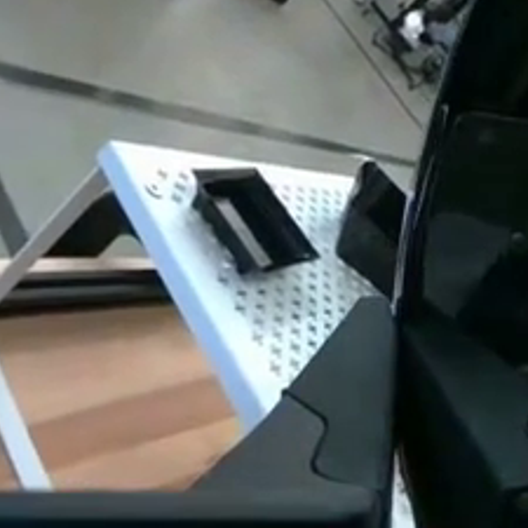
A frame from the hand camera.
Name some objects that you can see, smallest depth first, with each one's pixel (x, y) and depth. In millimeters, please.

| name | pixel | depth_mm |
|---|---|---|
| black plastic bracket | [259, 233] | 380 |
| black plastic bracket | [369, 233] | 448 |

